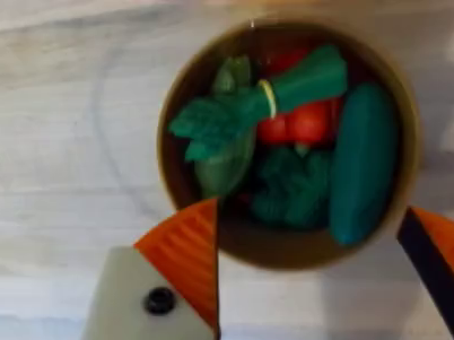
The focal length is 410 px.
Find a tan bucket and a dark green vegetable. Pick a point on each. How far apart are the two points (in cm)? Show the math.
Tan bucket: at (286, 142), depth ≈ 24.9 cm
Dark green vegetable: at (364, 158), depth ≈ 21.4 cm
Difference in the image plane ≈ 3.7 cm
Depth difference = 24.9 − 21.4 = 3.5 cm
Distance = √(difference in the image plane² + depth difference²) = √(3.7² + 3.5²) = 5.1 cm
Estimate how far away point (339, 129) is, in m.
0.227
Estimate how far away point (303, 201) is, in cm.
24.7
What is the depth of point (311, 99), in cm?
21.9
